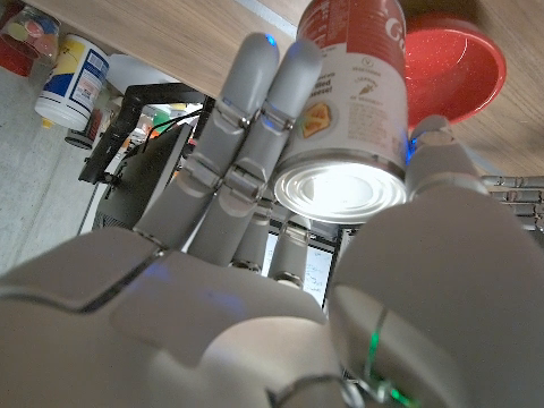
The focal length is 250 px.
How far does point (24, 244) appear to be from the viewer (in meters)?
1.21

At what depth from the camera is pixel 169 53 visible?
45.6 cm

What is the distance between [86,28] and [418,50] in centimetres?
53.2

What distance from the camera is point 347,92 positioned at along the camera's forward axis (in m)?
0.10

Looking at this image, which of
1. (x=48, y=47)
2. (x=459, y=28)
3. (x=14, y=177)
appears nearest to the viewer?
(x=459, y=28)

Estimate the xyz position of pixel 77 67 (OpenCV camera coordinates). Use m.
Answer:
(-0.504, -0.329, 0.704)

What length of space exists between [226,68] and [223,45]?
48mm

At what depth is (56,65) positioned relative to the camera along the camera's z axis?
2.301 ft

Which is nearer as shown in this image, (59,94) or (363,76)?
(363,76)

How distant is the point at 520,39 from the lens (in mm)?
254

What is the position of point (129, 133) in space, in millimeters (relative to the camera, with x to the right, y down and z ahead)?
(-379, -175, 711)

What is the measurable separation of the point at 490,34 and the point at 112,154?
2.771 feet

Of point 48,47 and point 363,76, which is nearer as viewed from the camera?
point 363,76

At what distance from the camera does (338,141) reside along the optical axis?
0.10 meters

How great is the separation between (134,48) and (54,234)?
1.49m

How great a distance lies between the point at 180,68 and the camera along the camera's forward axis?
1.594 feet

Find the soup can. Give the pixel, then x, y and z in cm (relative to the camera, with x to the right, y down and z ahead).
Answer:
(351, 92), at (3.3, -4.2, 10.1)

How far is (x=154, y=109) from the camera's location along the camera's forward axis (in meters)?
0.94
